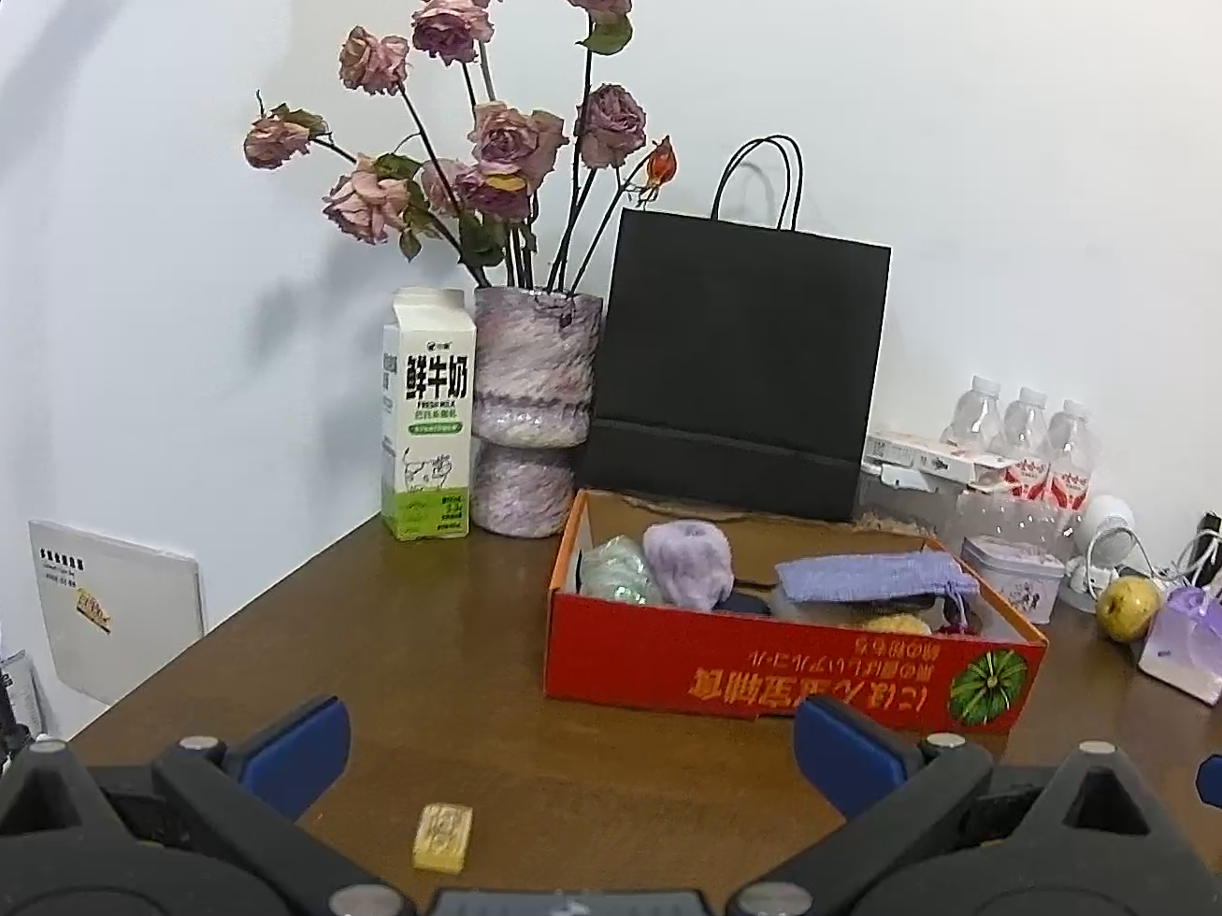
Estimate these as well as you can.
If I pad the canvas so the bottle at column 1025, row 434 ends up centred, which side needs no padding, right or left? left
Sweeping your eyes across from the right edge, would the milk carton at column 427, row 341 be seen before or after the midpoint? after
